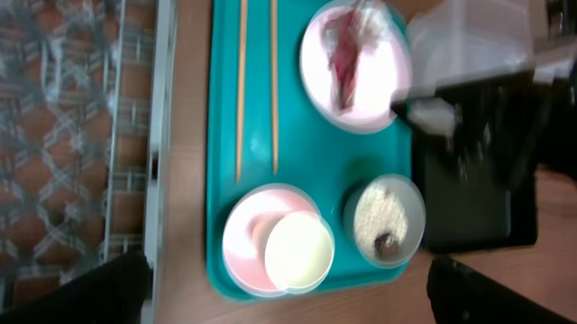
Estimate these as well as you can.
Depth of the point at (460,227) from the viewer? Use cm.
50.0cm

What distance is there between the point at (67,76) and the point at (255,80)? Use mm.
200mm

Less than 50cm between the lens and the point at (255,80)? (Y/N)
Y

